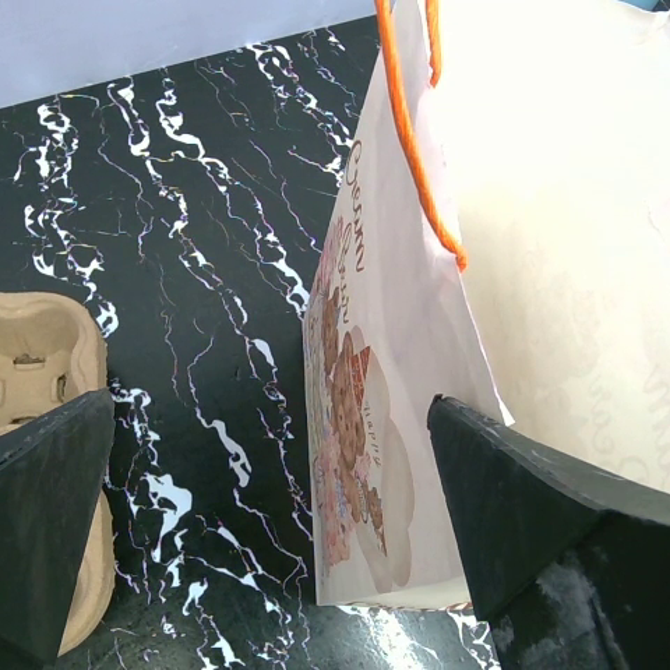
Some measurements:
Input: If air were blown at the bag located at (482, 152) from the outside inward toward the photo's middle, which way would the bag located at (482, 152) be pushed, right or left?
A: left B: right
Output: A: left
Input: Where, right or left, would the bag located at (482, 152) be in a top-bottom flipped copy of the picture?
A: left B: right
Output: B: right
